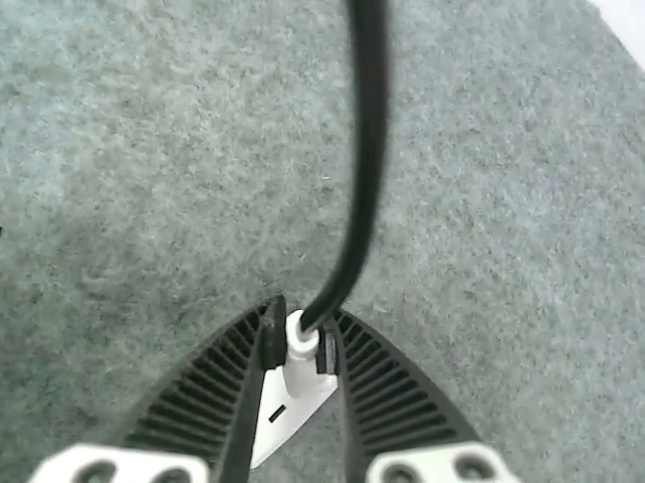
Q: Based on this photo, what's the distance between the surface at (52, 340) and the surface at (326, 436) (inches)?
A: 4.2 inches
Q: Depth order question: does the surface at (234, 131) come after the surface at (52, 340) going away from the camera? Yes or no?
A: yes
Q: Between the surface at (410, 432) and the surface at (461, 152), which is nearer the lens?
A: the surface at (410, 432)
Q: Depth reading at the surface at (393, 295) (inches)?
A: 8.0 inches
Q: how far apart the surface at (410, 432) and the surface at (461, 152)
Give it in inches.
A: 7.3 inches
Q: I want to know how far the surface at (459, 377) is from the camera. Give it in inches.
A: 7.8 inches
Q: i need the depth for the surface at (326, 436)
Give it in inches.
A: 7.0 inches
